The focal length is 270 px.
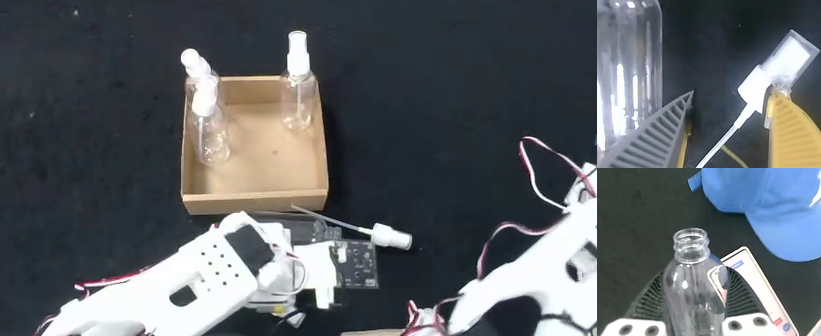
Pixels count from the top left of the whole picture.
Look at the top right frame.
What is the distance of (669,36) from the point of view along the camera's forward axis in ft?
0.57

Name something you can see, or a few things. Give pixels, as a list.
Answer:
- clear uncapped bottle [613, 59]

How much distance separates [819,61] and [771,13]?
0.138 ft

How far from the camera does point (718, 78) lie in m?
0.18

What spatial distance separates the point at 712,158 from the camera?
0.20 metres

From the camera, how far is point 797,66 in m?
0.15

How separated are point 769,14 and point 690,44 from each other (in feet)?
0.18

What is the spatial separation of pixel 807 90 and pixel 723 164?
84 millimetres

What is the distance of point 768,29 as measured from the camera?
0.16 metres

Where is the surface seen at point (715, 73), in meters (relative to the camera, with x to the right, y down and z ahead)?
(0.004, -0.007, 0.175)

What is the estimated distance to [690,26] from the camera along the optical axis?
0.17 meters

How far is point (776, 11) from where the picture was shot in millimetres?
156

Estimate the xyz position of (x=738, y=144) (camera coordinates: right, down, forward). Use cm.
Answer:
(2.1, 4.3, 19.5)

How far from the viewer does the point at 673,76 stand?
7.19 inches

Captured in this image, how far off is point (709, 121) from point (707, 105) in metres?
0.01
